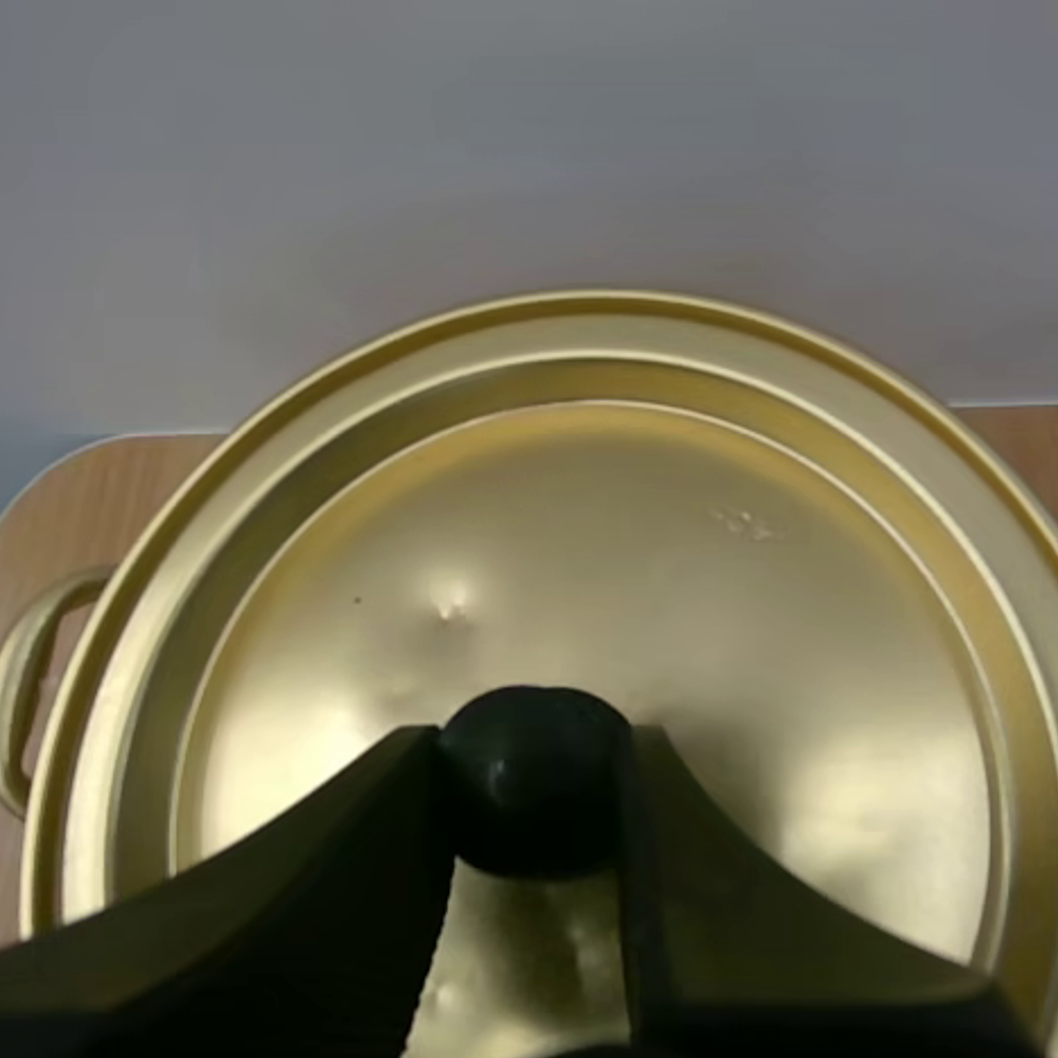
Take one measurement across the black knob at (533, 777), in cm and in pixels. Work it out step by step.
Real size ~ 2.6 cm
Edge pixels: (533, 686), (533, 878)
Apparent size = 878 - 686 = 192 px
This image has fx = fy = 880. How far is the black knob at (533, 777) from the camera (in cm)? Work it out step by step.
Depth = focal length * real size / apparent size = 880 * 2.6 / 192 = 11.9 cm
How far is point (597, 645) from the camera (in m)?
0.160
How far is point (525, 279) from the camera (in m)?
0.198
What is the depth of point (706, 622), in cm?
15.9
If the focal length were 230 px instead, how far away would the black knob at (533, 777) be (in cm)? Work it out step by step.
Depth = focal length * real size / apparent size = 230 * 2.6 / 192 = 3.1 cm
